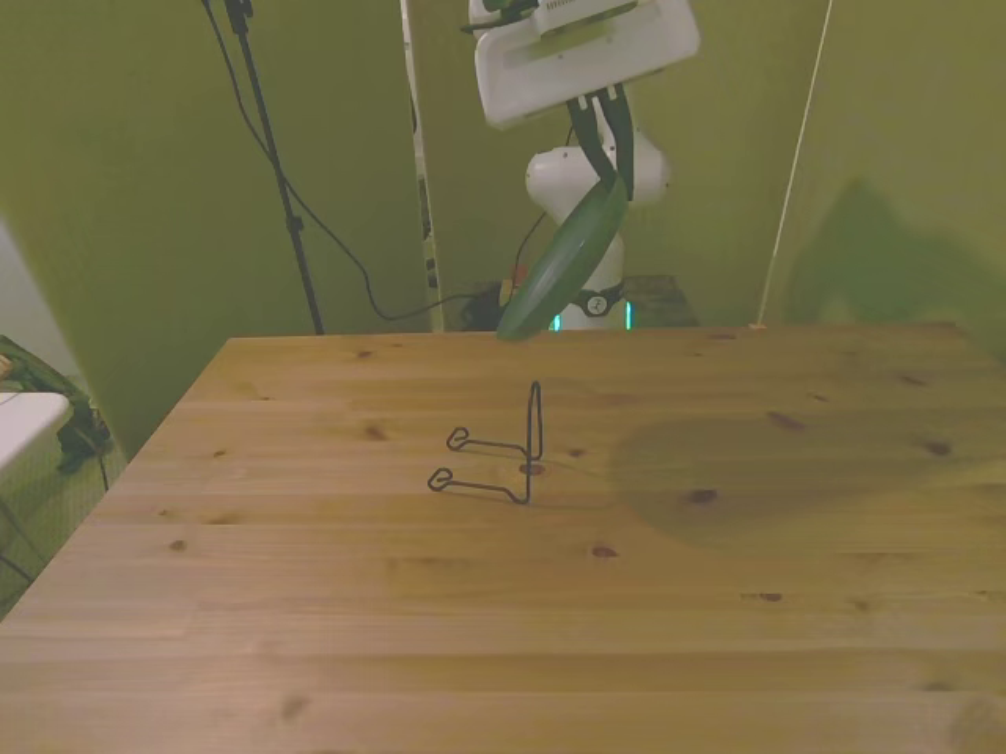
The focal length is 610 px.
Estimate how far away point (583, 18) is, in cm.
53.3
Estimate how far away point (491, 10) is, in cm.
51.8
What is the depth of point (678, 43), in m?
0.533
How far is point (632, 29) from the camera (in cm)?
53.2
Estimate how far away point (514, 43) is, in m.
0.538
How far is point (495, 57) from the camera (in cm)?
53.7
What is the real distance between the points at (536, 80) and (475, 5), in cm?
7.8
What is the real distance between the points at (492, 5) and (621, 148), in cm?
16.2
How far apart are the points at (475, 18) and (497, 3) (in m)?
0.021
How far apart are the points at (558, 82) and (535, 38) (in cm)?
4.2
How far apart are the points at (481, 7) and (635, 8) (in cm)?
13.3
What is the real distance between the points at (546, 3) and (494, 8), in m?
0.047
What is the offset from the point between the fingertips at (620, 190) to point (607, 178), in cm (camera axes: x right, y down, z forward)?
-1.4, -0.8, -1.3
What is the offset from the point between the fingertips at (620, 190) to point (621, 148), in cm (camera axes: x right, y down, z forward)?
-0.2, -3.3, -1.7
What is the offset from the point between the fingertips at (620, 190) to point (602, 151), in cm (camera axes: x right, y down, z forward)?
-1.9, -3.1, -1.7
